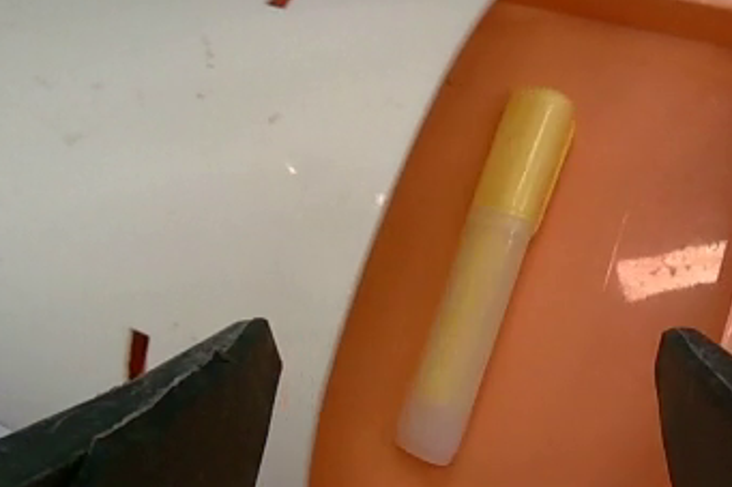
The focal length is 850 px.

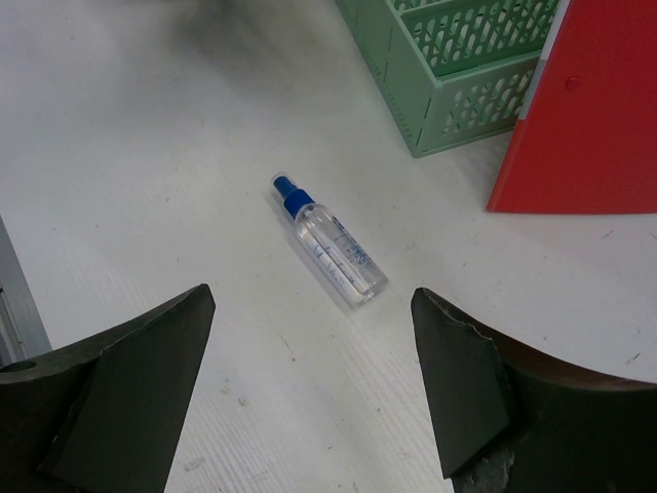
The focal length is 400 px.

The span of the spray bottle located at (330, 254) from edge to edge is 0.037 m.
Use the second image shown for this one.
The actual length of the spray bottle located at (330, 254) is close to 0.132 m.
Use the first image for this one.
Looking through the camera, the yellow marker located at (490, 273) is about 0.254 m away.
